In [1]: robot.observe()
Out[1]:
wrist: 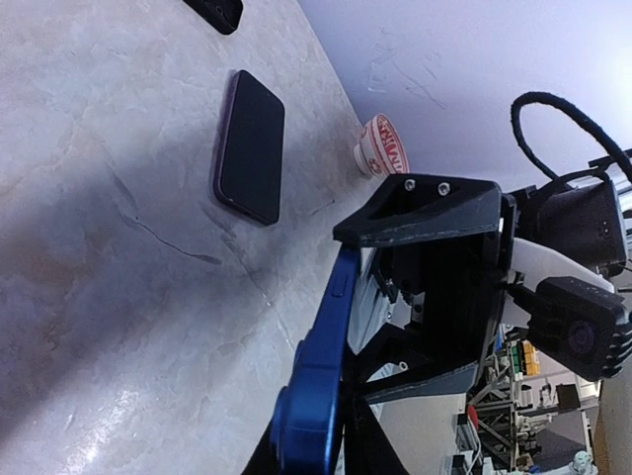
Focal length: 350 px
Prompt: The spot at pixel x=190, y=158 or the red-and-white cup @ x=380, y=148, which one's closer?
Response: The spot at pixel x=190, y=158.

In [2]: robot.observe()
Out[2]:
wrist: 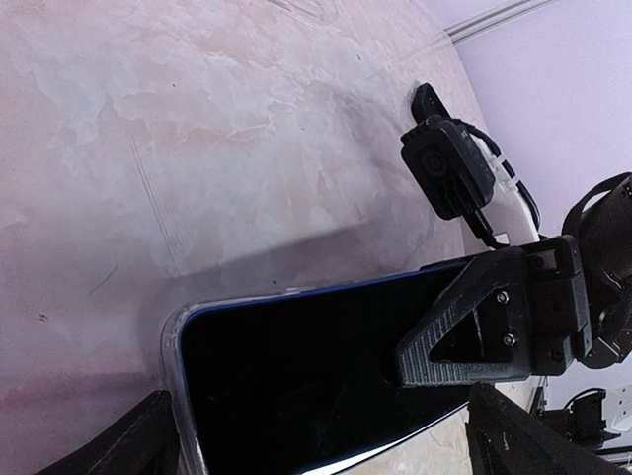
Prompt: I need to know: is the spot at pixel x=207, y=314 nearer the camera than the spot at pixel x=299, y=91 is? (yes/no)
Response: Yes.

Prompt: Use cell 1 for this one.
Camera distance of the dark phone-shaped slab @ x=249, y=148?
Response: Roughly 29.0 cm.

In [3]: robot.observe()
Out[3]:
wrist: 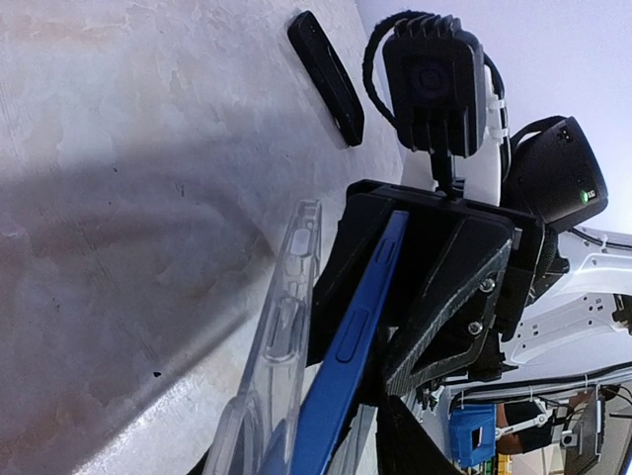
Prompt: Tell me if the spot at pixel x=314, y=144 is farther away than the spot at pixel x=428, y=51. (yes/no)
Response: Yes.

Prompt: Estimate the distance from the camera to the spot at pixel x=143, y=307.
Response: Roughly 12.5 cm.

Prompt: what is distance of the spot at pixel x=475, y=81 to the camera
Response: Roughly 10.4 cm.

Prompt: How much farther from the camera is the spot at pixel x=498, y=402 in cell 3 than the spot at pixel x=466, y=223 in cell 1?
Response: 58.2 cm.

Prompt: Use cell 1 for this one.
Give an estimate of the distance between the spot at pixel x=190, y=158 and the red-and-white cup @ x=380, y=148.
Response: Roughly 30.0 cm.

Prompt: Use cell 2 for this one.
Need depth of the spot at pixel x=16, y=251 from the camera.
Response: Roughly 7.4 cm.

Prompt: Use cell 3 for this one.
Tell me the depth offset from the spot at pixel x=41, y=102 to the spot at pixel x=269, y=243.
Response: Roughly 12.0 cm.

